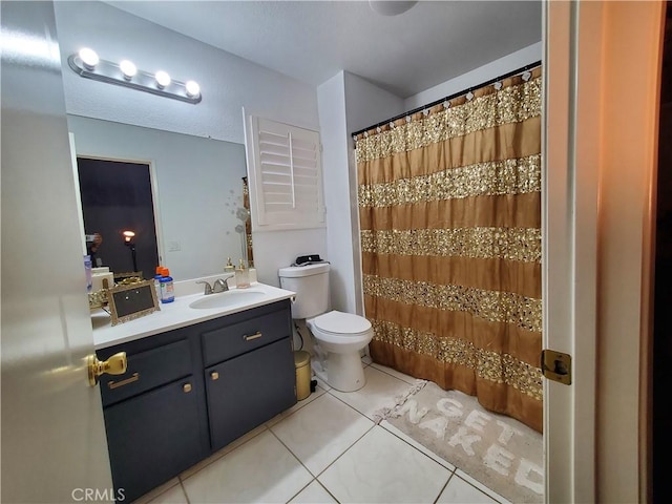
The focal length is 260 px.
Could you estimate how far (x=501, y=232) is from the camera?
4.95ft

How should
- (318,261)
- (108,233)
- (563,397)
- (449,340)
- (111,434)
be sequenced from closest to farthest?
1. (563,397)
2. (111,434)
3. (108,233)
4. (449,340)
5. (318,261)

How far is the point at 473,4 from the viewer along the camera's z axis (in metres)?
1.52

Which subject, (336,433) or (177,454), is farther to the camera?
(336,433)

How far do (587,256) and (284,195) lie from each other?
1.98m

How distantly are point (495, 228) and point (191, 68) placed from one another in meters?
2.20

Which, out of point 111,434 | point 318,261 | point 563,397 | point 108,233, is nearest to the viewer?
point 563,397

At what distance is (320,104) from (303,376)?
89.6 inches

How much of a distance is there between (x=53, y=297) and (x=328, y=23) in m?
1.95

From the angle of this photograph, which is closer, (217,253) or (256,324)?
(256,324)

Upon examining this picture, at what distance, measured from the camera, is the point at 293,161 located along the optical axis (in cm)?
219

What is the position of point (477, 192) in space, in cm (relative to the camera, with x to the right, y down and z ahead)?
(86, -36, 157)

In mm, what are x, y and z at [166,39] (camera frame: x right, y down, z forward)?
(-1071, -1343, 1631)

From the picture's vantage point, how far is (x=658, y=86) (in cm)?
38

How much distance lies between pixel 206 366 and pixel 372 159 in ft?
5.98

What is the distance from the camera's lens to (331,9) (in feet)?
4.95

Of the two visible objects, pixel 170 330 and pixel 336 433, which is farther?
pixel 336 433

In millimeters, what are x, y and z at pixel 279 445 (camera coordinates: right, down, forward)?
(-319, 1102, 1469)

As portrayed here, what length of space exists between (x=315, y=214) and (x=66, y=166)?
1821mm

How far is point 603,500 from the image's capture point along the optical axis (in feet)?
1.49

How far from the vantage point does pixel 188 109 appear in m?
1.72

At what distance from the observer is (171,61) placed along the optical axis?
1.65 meters

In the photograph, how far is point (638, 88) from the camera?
14.9 inches
